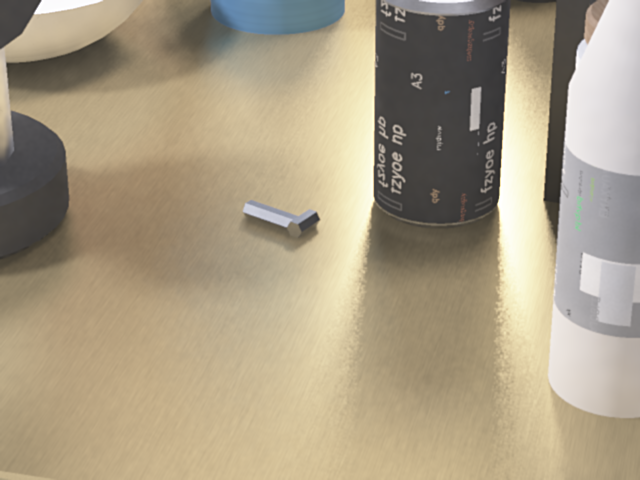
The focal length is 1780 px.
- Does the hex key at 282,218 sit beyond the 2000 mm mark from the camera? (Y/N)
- N
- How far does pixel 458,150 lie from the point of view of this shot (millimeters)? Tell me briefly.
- 877 mm.
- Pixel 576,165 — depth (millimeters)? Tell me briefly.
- About 715 mm from the camera.
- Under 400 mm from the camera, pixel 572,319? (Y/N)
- N
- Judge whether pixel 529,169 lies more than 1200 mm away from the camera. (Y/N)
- N
